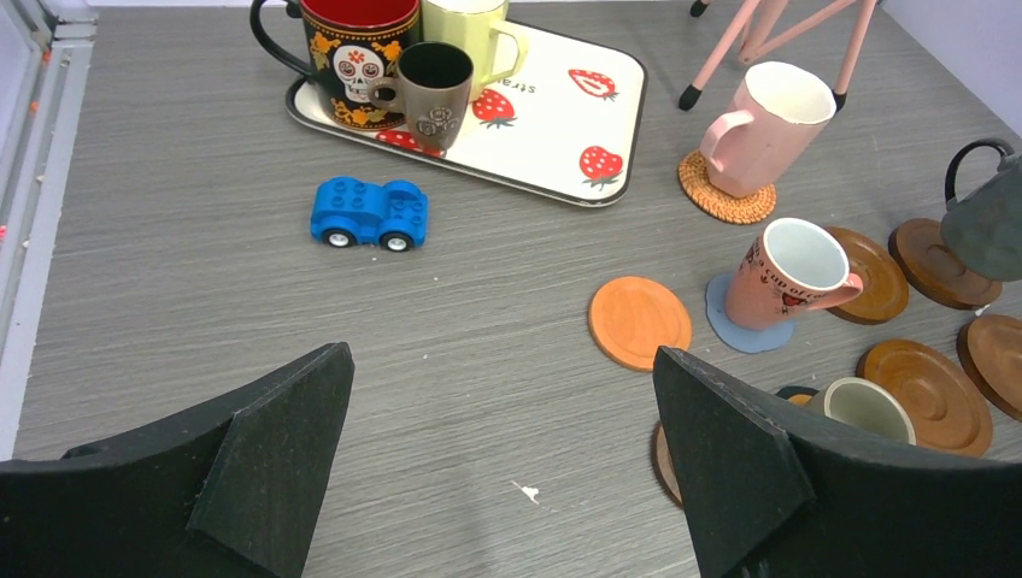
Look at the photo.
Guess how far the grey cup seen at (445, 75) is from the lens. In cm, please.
48.7 centimetres
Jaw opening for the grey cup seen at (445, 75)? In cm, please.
7.5 centimetres
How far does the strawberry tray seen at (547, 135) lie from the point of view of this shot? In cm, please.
55.6 centimetres
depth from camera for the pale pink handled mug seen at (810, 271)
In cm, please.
41.6 centimetres
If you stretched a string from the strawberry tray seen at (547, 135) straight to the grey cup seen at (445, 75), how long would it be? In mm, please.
128 millimetres
